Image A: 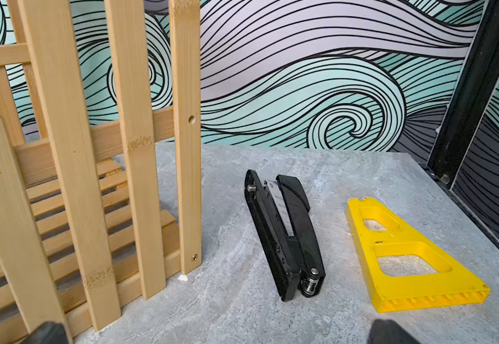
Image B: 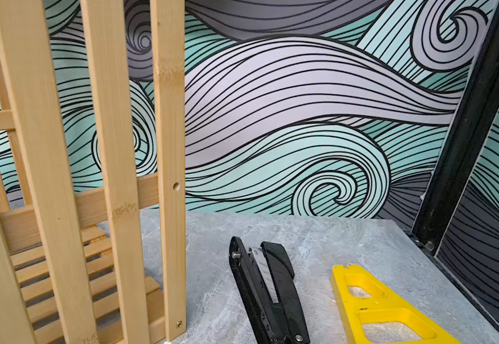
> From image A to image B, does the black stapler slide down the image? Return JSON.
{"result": "yes"}
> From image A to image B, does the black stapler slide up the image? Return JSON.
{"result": "no"}
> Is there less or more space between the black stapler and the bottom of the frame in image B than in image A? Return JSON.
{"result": "less"}
